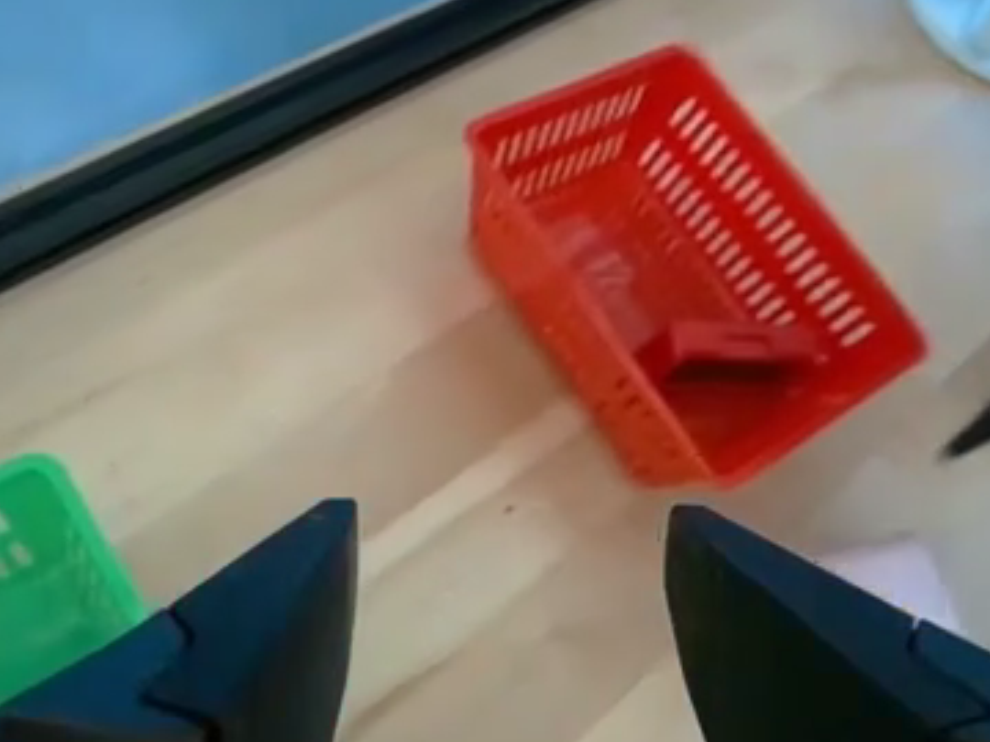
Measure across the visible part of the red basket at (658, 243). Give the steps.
Actual size: about 11.6 cm
Edges: (549, 346), (794, 173)
Size in pixels = sqrt((794 - 549)^2 + (346 - 173)^2) = 300 px
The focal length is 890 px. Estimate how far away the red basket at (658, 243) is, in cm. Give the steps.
Depth = focal length * actual size / size in pixels = 890 * 11.6 / 300 = 34.4 cm
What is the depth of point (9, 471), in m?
0.229
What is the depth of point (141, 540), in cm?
28.6
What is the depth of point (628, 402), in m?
0.301
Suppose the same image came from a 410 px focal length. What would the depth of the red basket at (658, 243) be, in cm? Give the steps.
Depth = focal length * actual size / size in pixels = 410 * 11.6 / 300 = 15.9 cm
